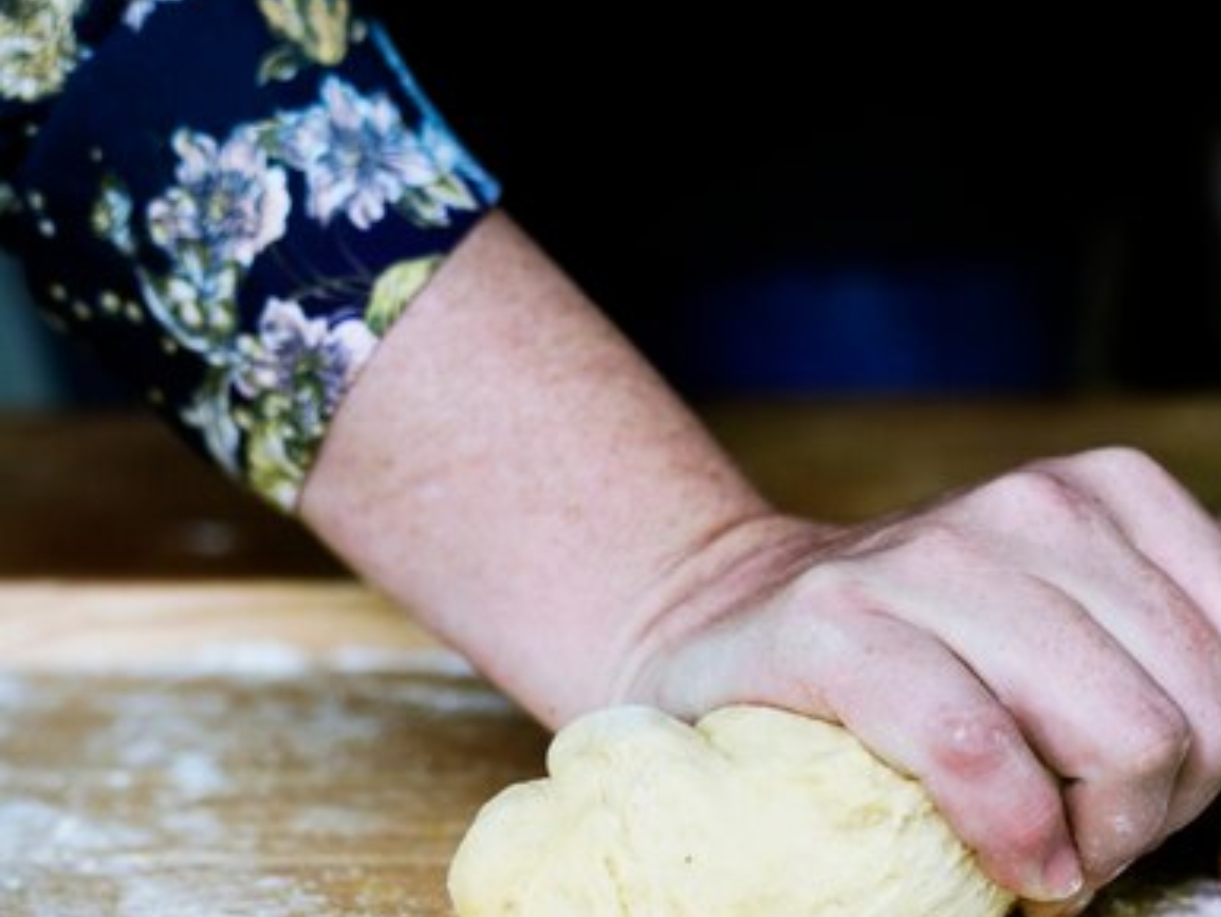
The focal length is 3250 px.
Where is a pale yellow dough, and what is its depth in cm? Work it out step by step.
Pixel: (718, 864)
Opposite edges: (451, 864), (1010, 896)
Apparent size = sqrt((1010 - 451)**2 + (896 - 864)**2) = 560 px
True size ~ 12.5 cm
Distance from the camera = focal length * true size / apparent size = 3250 * 12.5 / 560 = 72.5 cm
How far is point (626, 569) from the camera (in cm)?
78.1
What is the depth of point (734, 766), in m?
0.729
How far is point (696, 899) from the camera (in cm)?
72.0
